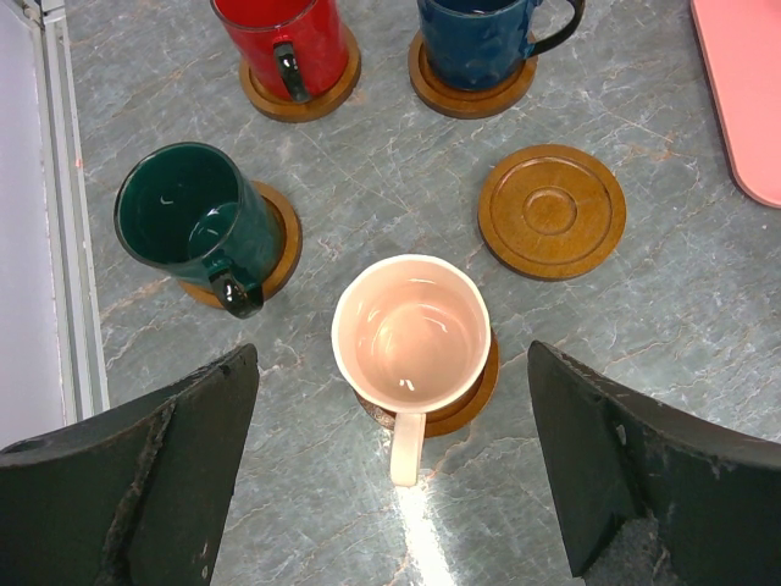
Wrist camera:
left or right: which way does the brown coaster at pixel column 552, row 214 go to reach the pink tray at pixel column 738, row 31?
right
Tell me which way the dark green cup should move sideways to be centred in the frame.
right
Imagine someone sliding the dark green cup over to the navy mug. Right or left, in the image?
right
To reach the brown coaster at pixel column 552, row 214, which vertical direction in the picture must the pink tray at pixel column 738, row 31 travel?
down
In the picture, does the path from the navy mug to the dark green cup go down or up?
down
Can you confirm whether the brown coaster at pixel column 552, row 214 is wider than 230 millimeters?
no
